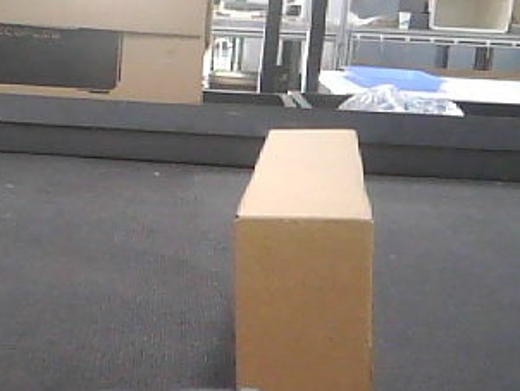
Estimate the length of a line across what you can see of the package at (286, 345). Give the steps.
Physical size: about 5.3 cm
Opposite edges: (236, 345), (372, 345)
Size in pixels = 372 - 236 = 136 px
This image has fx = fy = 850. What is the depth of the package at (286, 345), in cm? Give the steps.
Distance from the camera = focal length * physical size / size in pixels = 850 * 5.3 / 136 = 33.1 cm
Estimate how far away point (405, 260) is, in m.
0.78
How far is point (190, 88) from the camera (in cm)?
112.1
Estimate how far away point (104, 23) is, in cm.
109.8
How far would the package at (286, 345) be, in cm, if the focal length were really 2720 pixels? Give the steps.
Distance from the camera = focal length * physical size / size in pixels = 2720 * 5.3 / 136 = 106.0 cm
